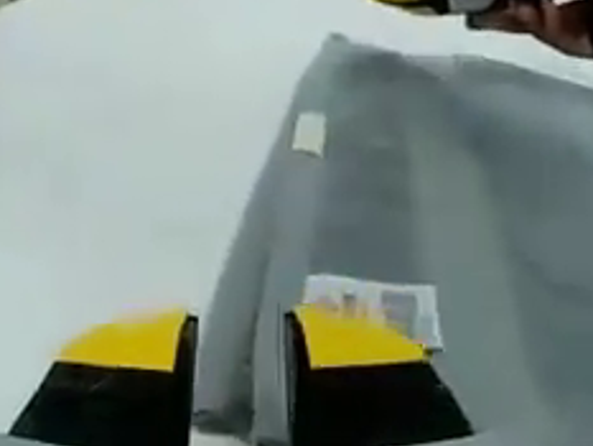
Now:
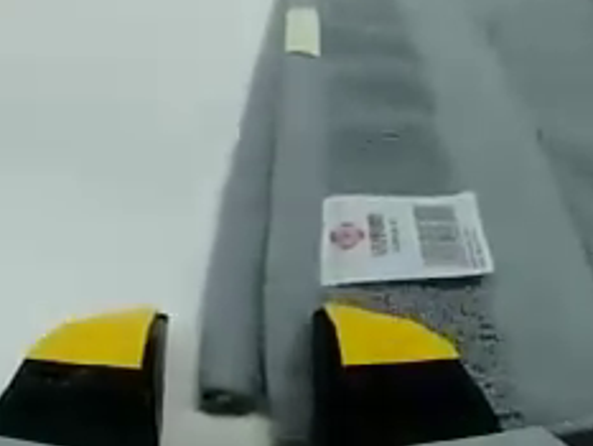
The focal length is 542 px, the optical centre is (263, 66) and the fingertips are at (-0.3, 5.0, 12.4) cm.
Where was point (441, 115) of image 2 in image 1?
[420, 216]
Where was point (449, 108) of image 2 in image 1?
[428, 209]
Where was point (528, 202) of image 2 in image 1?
[483, 294]
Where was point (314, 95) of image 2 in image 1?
[312, 189]
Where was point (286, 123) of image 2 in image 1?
[284, 211]
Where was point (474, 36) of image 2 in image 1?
[462, 145]
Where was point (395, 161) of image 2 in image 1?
[373, 252]
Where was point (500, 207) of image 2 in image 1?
[456, 298]
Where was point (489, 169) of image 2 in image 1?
[454, 265]
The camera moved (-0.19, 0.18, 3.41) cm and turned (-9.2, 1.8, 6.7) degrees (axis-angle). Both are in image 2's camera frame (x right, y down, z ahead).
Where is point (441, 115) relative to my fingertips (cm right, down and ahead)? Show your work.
Same point in image 1: (420, 216)
Lens distortion: too large to triangulate
Estimated depth ≈ 20.0 cm
Right of the camera ≈ 6.9 cm
Down from the camera ≈ 1.9 cm
From the fingertips = (right, down, depth) − fingertips = (6.9, 1.9, 20.0) − (-0.3, 5.0, 12.4) = (7.2, -3.1, 7.6) cm
Between the fingers? no
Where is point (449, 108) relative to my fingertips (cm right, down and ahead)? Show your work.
Same point in image 1: (428, 209)
Lens distortion: too large to triangulate
Estimated depth ≈ 20.6 cm
Right of the camera ≈ 7.4 cm
Down from the camera ≈ 1.7 cm
From the fingertips = (right, down, depth) − fingertips = (7.4, 1.7, 20.6) − (-0.3, 5.0, 12.4) = (7.7, -3.3, 8.2) cm
Between the fingers? no
